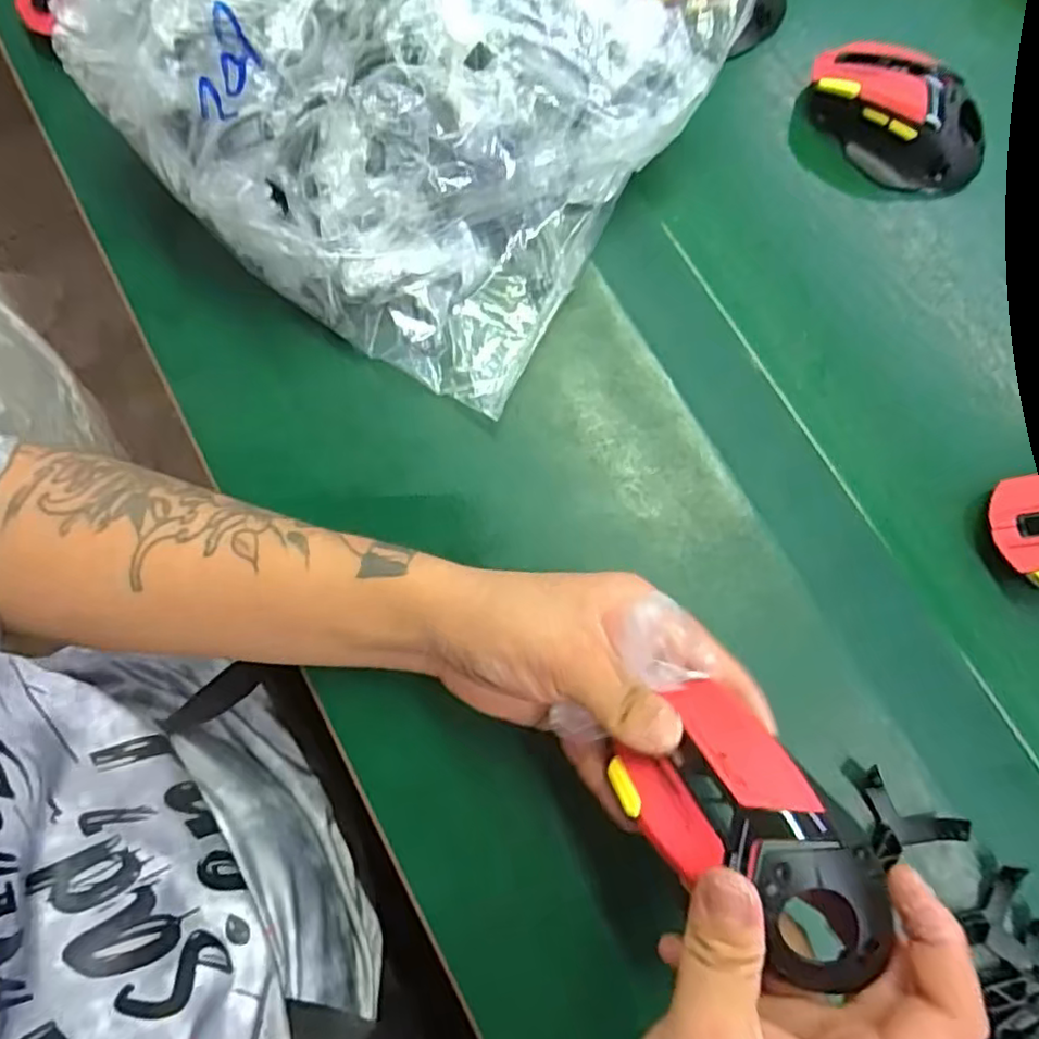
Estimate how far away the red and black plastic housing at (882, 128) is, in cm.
43.6
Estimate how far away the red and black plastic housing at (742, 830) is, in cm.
26.7
